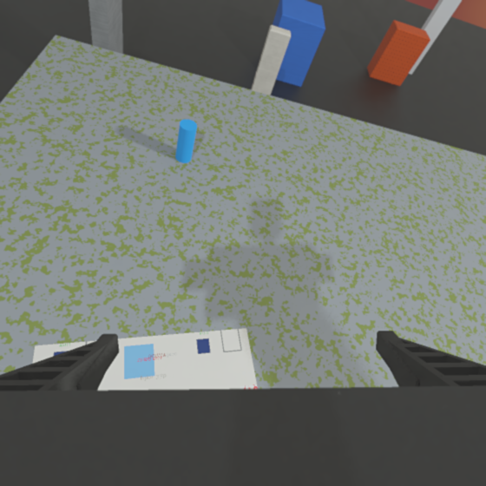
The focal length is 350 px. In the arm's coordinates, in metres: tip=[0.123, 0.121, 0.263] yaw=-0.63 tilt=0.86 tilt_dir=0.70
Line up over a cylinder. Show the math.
Cylinder: at (186, 141)
Where the gripper would land if lowered vertically: (177, 429)
Gap right in the image: about -0.027 m (measured in the arm's xy plane; from this camera angle, the point appears right of the landing spot)
Gap up in the image: about 0.347 m
Image right, in the arm's axes = (cos(yaw), sin(yaw)) = (cos(-0.63), sin(-0.63)) = (0.808, -0.589)
Image up, in the arm's axes = (-sin(yaw), cos(yaw)) = (0.589, 0.808)
Move = gap right * image right + gap up * image up = -0.027 * (0.808, -0.589) + 0.347 * (0.589, 0.808) = (0.183, 0.296) m
Goal = tip + move = (0.123, 0.121) + (0.183, 0.296) = (0.306, 0.417) m
Length of the move = sqrt(0.183^2 + 0.296^2) = 0.348 m
Lined up already (within 0.02 m)? 0.348 >= 0.02, so no
